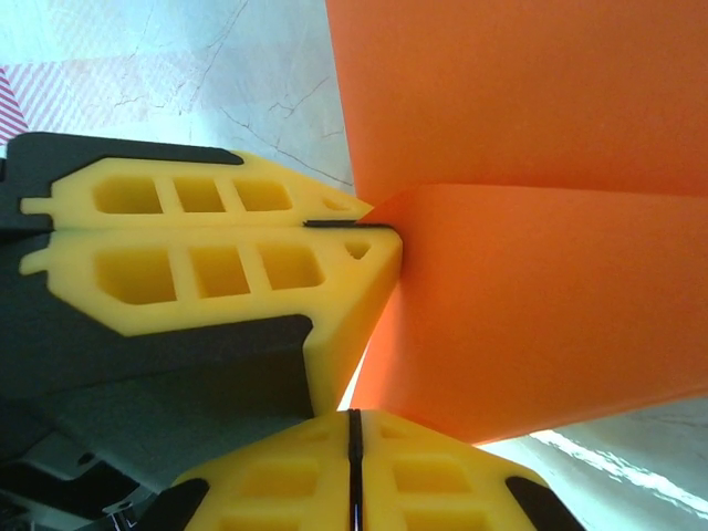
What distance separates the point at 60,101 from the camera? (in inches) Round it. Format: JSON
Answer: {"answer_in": 12}
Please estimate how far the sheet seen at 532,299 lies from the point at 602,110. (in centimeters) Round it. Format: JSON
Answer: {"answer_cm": 3}
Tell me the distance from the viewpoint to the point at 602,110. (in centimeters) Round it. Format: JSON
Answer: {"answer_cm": 6}
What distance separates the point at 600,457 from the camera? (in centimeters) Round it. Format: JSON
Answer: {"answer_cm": 8}
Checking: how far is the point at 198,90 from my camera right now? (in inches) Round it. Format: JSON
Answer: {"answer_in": 6}
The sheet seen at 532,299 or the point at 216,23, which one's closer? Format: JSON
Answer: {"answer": "sheet seen at 532,299"}
